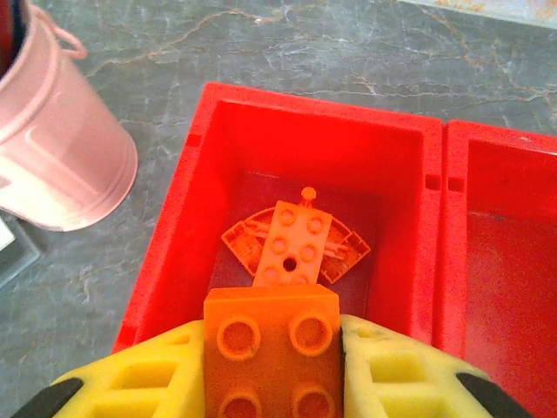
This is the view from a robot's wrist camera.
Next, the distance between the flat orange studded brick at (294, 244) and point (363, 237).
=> 2.4 inches.
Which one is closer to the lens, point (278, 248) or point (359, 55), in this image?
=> Point (278, 248).
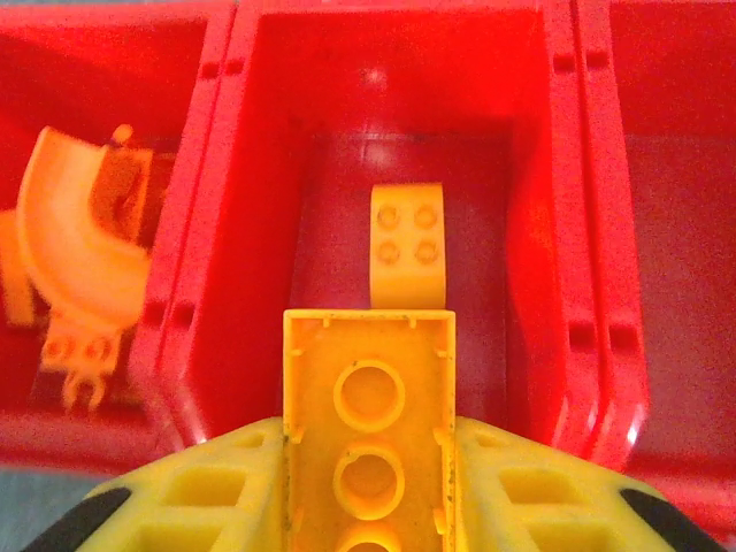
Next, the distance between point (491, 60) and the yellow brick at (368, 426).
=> 5.9 inches.
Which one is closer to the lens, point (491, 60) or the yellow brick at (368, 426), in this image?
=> The yellow brick at (368, 426).
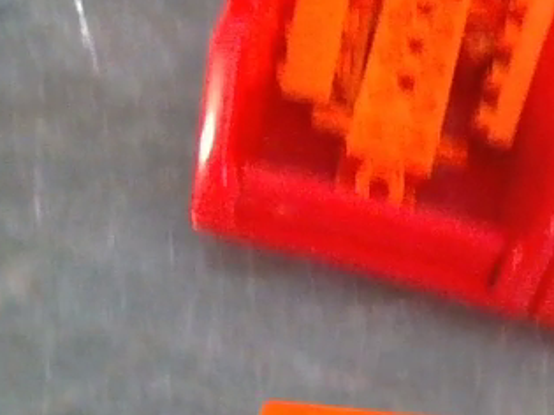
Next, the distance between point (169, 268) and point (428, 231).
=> 3.9 inches.
